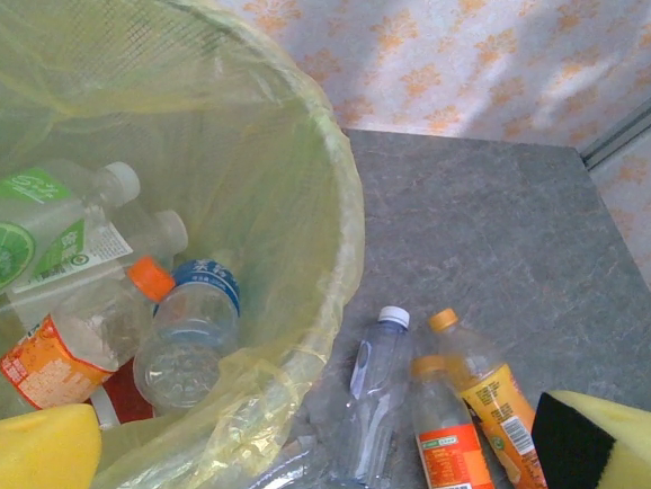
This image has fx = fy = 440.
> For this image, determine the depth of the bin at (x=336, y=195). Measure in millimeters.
213 millimeters
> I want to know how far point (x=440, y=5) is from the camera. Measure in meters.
0.486 meters
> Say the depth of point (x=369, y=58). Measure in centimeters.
53.2 centimeters
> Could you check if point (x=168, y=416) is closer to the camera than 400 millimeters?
Yes
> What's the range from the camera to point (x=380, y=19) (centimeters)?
48.8 centimeters
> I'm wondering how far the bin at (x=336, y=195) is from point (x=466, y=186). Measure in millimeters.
497 millimeters
